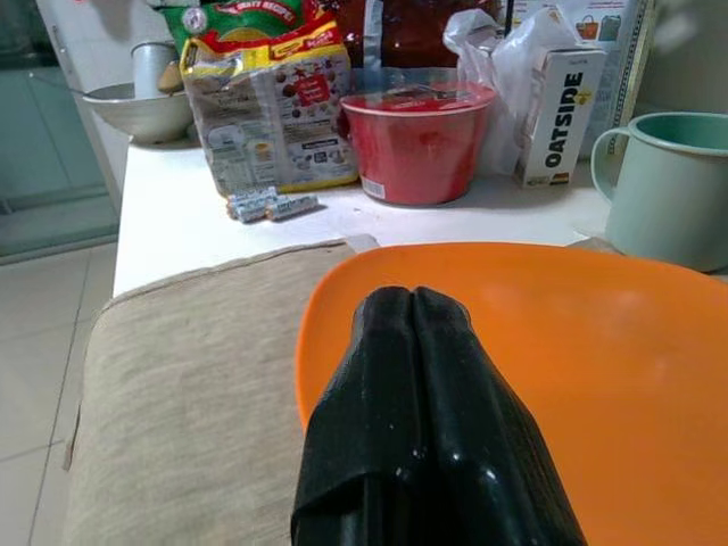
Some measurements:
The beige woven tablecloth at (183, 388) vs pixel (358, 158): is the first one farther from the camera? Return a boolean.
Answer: False
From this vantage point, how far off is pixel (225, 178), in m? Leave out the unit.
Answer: 0.428
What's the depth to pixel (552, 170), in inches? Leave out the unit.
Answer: 16.3
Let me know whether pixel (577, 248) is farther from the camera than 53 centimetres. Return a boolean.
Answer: False
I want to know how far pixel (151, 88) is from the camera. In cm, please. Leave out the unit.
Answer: 55.5
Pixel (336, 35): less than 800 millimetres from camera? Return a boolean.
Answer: True
